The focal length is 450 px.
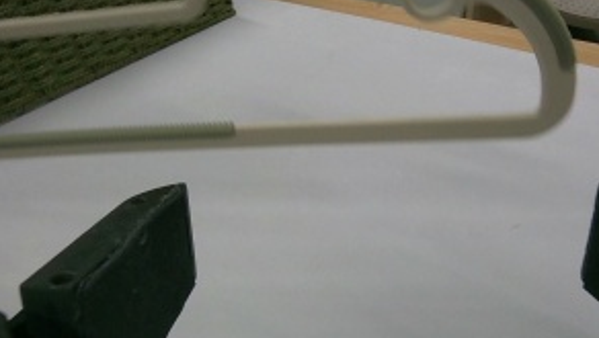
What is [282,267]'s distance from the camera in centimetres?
25.2

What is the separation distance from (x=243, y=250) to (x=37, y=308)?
205 millimetres

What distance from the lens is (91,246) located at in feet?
0.239

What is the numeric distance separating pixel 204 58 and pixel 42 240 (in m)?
0.252

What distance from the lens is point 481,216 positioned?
0.259 m

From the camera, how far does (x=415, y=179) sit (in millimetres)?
292

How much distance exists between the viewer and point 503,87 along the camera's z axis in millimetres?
364

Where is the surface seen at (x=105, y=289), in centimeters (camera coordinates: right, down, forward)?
(-2.8, 1.8, 6.8)

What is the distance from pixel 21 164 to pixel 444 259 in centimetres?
32.4

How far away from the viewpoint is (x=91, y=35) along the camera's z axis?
449 millimetres

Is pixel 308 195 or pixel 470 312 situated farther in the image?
pixel 308 195

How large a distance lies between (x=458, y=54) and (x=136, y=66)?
1.072 ft

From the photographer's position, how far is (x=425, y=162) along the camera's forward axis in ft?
0.994

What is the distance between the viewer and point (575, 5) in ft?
5.244

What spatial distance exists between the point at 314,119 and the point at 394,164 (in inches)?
3.41

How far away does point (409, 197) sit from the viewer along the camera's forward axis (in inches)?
11.01

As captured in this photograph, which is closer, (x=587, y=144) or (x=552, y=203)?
(x=552, y=203)

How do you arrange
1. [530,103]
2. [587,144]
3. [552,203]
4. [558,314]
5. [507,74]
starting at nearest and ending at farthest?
[558,314] → [552,203] → [587,144] → [530,103] → [507,74]

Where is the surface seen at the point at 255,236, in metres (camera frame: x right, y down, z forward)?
(-0.026, 0.041, 0.274)

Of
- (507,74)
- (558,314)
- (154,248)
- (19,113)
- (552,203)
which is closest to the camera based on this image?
(154,248)

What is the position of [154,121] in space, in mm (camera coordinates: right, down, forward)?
(-121, -40, 394)

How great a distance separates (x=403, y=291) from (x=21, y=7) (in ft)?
1.283

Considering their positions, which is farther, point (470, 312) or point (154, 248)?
point (470, 312)
